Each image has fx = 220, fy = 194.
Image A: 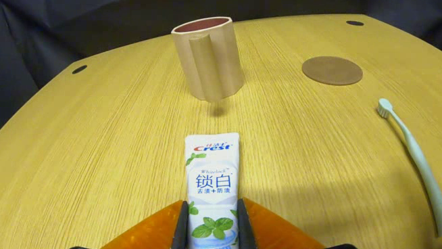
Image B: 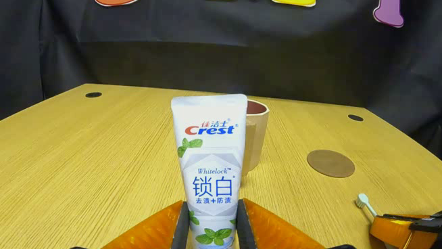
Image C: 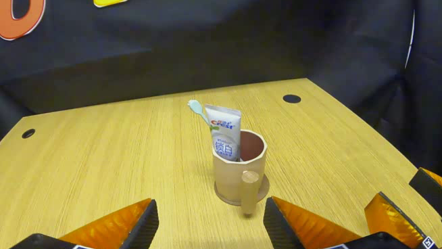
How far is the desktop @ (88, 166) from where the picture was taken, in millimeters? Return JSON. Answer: {"value_mm": 398}
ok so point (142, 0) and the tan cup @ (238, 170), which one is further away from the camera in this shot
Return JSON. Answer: {"value": "point (142, 0)"}
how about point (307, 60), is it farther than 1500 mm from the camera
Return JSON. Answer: {"value": false}
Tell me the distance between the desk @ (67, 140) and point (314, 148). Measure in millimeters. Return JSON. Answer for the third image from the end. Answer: {"value_mm": 298}
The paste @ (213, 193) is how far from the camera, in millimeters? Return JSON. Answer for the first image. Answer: {"value_mm": 136}
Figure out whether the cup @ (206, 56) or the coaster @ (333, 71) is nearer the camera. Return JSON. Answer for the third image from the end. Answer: {"value": "cup"}
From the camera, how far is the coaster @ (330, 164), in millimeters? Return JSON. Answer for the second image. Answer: {"value_mm": 309}
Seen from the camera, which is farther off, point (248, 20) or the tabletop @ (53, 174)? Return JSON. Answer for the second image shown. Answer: {"value": "point (248, 20)"}
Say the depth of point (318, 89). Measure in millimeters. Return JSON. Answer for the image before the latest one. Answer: {"value_mm": 593}
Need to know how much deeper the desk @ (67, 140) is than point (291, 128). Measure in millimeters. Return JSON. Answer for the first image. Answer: {"value_mm": 49}
